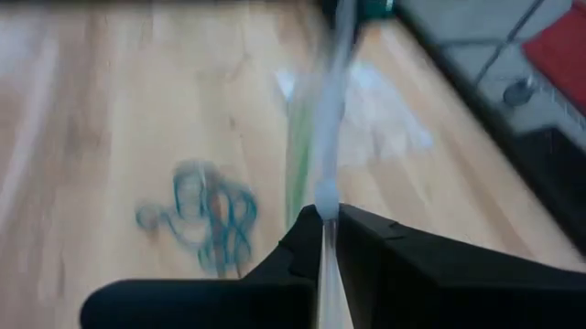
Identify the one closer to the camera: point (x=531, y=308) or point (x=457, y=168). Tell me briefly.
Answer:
Point (x=531, y=308).
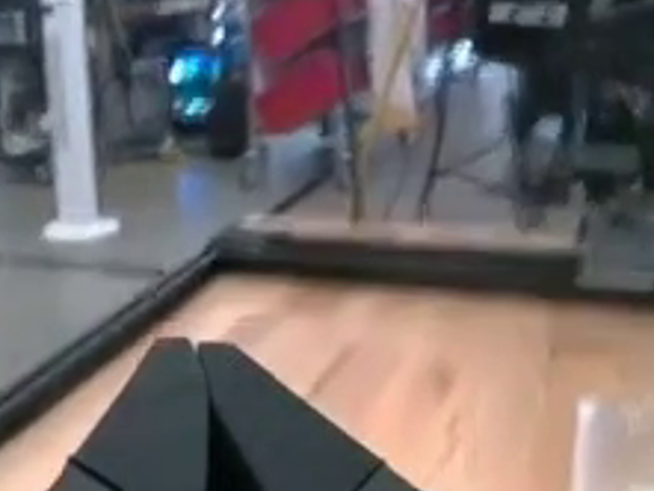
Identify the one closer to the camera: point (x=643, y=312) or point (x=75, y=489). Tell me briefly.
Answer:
Point (x=75, y=489).
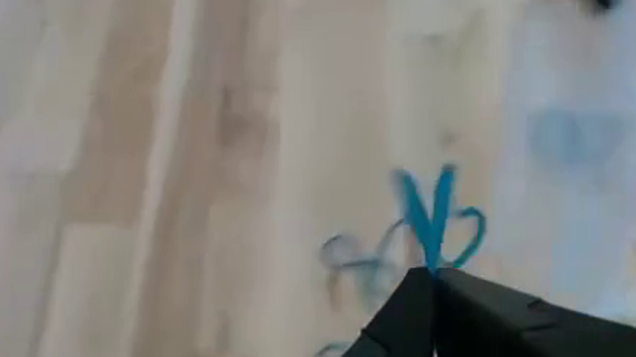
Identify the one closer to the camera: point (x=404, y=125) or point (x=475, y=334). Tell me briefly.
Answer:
Point (x=475, y=334).
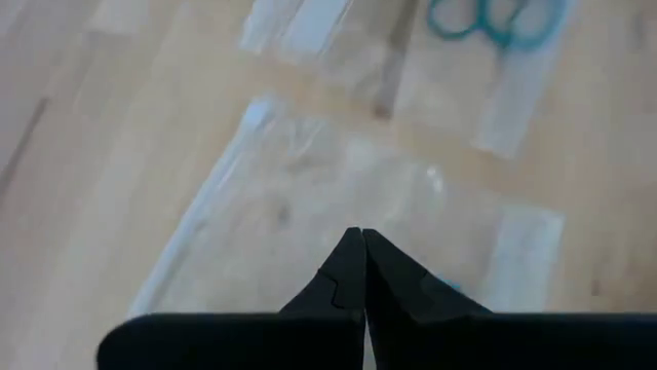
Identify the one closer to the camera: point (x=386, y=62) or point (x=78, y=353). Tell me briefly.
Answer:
Point (x=78, y=353).
